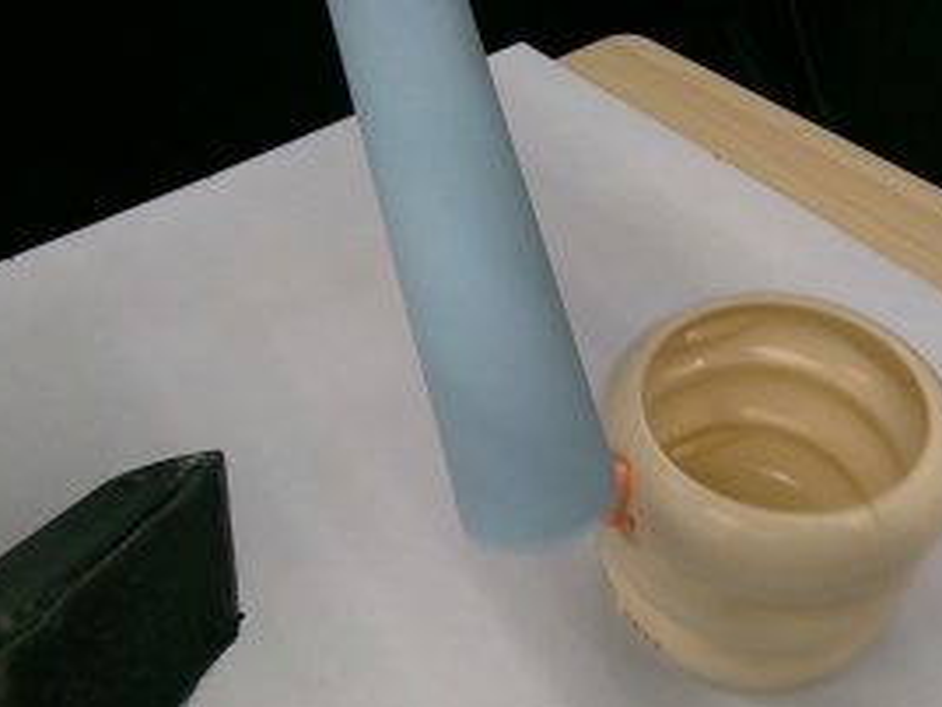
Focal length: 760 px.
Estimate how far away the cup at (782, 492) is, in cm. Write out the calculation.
Real span ~ 12.4 cm
Edge pixels: (778, 685), (787, 296)
Apparent span = sqrt((787 - 778)**2 + (685 - 296)**2) = 389 px
Distance from the camera = focal length * real span / apparent span = 760 * 12.4 / 389 = 24.2 cm
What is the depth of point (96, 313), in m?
0.412
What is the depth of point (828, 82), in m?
1.308
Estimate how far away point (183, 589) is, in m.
0.076
